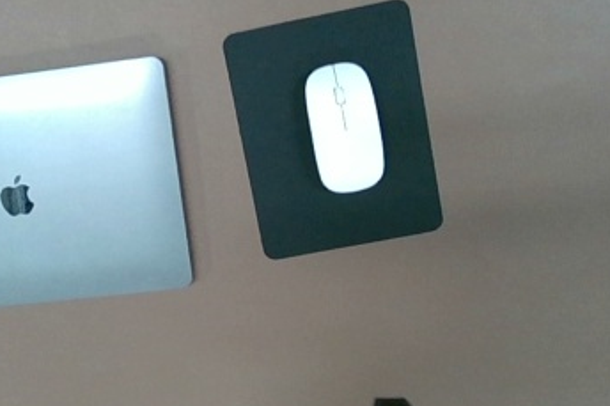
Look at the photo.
Operator: Between the white mouse located at (339, 91) and the laptop located at (16, 188), which one has the shorter length in reality?
Robot: white mouse
Operator: Answer down or up: on screen, which way is the white mouse located at (339, 91) from the laptop located at (16, 188)?
Robot: up
Operator: The white mouse located at (339, 91) is where the laptop located at (16, 188) has to end up. Which way does it move, left or right?
Robot: right
